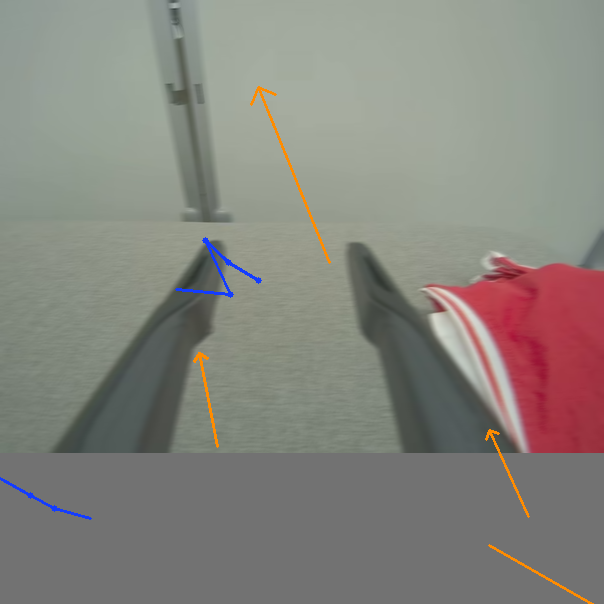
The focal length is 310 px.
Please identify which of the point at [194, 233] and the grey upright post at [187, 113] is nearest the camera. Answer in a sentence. The point at [194, 233] sits closer.
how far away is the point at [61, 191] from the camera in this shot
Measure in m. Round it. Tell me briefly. Around 0.65m.
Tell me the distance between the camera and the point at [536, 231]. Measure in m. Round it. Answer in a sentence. Its depth is about 0.75m.
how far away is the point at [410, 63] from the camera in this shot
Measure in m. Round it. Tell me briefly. 0.57m.
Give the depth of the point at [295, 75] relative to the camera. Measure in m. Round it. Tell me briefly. Maybe 0.57m.
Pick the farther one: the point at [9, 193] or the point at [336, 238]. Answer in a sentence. The point at [9, 193] is deeper.
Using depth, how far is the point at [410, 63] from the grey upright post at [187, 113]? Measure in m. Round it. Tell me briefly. approx 0.43m
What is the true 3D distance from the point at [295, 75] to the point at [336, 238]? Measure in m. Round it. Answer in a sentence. I'd say 0.35m.
